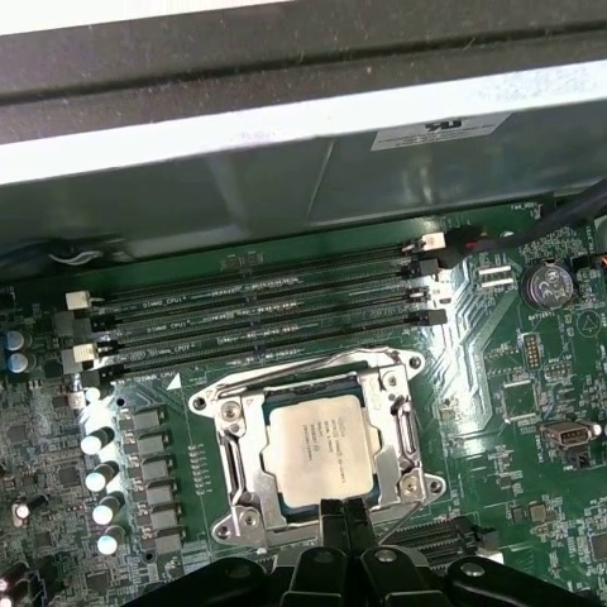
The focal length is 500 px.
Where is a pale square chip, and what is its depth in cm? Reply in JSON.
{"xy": [319, 452], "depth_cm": 20.8}
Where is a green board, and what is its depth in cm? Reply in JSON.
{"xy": [514, 367], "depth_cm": 22.6}
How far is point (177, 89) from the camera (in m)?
0.065
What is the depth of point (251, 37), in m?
0.065
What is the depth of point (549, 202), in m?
0.227
